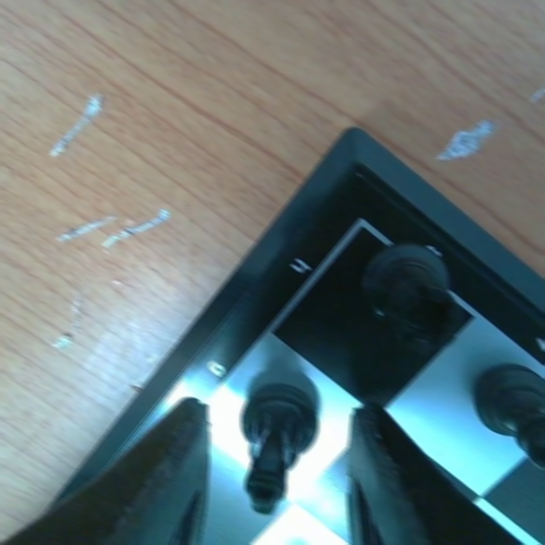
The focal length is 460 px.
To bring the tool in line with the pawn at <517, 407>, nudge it right.
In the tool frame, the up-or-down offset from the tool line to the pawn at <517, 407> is 0.007 metres up.
